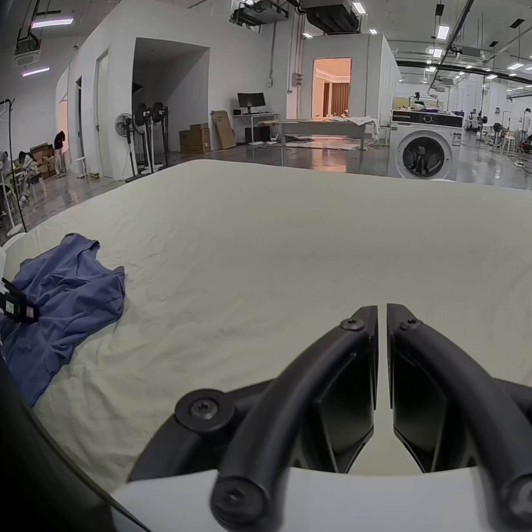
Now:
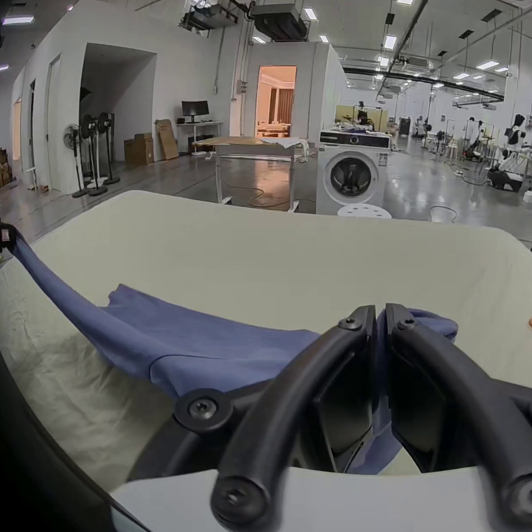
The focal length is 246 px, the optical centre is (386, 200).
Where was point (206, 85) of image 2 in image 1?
[261, 78]
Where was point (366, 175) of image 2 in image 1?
[436, 157]
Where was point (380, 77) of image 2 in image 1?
[432, 69]
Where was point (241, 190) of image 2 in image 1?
hidden
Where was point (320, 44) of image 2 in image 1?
[373, 36]
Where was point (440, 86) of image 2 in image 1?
[493, 77]
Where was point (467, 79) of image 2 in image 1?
[520, 70]
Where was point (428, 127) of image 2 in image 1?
[483, 120]
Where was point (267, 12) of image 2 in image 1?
[319, 5]
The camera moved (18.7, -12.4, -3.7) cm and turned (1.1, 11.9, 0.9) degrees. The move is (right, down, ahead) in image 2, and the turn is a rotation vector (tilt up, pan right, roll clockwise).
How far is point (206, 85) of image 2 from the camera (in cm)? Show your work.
Same point in image 1: (261, 78)
Lens distortion: too large to triangulate
Depth by eye ~ 497.7 cm
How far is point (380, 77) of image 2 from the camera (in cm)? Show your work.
Same point in image 1: (432, 69)
Lens distortion: too large to triangulate
Depth by eye ~ 754.7 cm
